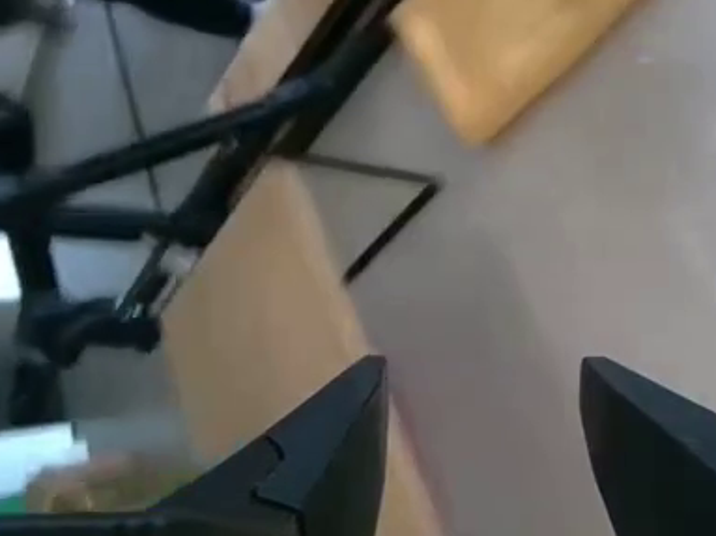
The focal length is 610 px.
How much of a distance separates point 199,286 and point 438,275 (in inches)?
6.96

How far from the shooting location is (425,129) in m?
0.491

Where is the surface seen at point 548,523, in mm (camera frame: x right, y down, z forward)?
(127, 170, 386)

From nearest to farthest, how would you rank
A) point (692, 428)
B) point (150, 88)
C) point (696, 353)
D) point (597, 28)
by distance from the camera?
point (692, 428)
point (696, 353)
point (597, 28)
point (150, 88)

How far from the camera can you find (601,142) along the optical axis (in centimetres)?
37.1

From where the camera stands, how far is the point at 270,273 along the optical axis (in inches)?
15.39

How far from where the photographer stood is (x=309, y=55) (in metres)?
0.550

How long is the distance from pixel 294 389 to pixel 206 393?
0.103m

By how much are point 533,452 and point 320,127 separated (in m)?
0.359

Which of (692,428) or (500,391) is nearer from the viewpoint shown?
(692,428)

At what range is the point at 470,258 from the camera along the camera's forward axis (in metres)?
0.449

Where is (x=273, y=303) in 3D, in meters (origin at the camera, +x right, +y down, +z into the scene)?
(-0.050, 0.022, 0.386)

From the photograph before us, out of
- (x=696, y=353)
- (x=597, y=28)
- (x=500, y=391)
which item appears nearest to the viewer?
(x=696, y=353)

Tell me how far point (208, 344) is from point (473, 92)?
25.7 centimetres

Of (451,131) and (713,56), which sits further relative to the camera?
(451,131)

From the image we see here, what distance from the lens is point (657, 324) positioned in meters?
0.337

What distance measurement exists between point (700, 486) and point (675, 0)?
1.183ft

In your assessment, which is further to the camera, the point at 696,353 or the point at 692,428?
the point at 696,353

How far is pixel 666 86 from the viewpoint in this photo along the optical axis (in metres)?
0.340

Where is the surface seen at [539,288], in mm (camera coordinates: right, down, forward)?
(124, 14, 401)

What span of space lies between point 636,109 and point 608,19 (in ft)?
0.206

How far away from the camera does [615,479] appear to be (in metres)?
0.090

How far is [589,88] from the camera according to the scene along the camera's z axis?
1.244 feet
